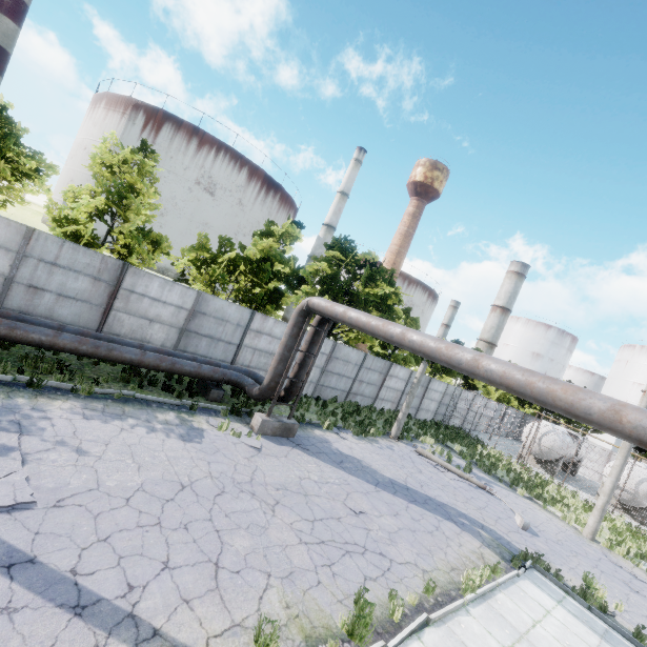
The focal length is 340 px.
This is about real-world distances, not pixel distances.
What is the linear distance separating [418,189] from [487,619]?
234 feet

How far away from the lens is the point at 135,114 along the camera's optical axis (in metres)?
68.2

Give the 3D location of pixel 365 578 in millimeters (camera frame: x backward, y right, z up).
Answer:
(-7146, 899, -5404)

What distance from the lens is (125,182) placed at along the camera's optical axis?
1522cm

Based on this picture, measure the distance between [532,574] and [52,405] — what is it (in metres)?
14.5

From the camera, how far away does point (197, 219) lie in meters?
71.9

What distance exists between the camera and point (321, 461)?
39.5ft

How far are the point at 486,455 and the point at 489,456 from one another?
42 cm

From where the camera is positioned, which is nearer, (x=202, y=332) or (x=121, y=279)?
(x=121, y=279)

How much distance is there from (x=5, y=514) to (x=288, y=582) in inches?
187

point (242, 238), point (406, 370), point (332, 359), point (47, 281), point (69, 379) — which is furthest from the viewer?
point (242, 238)

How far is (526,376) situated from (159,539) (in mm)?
7363

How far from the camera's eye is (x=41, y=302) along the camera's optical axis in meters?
11.9

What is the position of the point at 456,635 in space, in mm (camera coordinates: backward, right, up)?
(-6587, 2609, -6136)

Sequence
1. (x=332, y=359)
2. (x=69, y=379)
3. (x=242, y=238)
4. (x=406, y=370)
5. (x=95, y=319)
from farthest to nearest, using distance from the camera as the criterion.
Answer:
1. (x=242, y=238)
2. (x=406, y=370)
3. (x=332, y=359)
4. (x=95, y=319)
5. (x=69, y=379)

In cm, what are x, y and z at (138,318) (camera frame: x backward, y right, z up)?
(-1371, -747, 22)

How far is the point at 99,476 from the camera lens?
6922 mm

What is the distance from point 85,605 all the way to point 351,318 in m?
8.02

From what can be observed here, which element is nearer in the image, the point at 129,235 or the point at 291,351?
the point at 291,351

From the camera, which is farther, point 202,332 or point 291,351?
point 202,332

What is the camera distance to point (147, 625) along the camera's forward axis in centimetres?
457

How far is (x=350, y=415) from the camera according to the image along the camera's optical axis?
19910 millimetres

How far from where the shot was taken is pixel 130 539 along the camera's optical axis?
18.9ft
